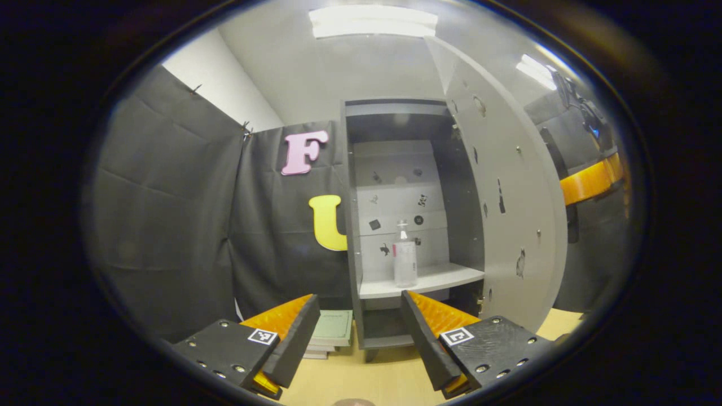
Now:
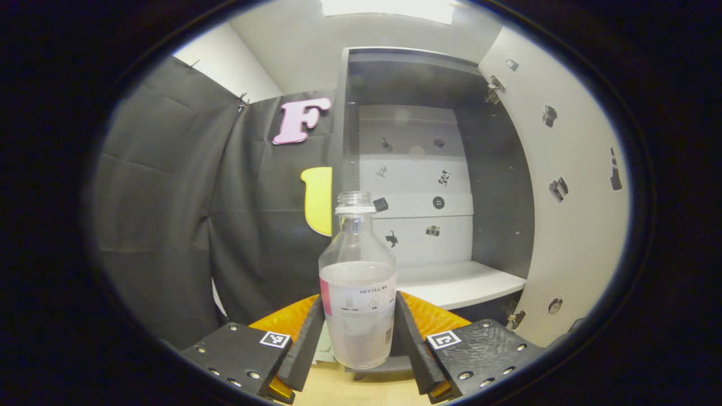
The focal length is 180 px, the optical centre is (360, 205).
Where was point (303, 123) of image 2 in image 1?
[306, 155]
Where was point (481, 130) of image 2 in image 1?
[450, 161]
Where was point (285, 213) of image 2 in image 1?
[298, 234]
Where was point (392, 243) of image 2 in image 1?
[385, 253]
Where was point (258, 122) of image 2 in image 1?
[265, 153]
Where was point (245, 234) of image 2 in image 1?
[263, 252]
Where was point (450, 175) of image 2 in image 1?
[427, 197]
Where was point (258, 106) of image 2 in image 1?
[262, 136]
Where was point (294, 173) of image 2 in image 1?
[303, 200]
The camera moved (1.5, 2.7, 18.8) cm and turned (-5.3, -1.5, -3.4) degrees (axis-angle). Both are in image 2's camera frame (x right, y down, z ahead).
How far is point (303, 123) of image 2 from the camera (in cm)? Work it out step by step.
In image 1: (306, 155)
Lens distortion: too large to triangulate
Estimated depth ~ 82.3 cm
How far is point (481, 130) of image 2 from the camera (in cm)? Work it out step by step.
In image 1: (450, 161)
Lens distortion: too large to triangulate
Estimated depth ~ 40.5 cm
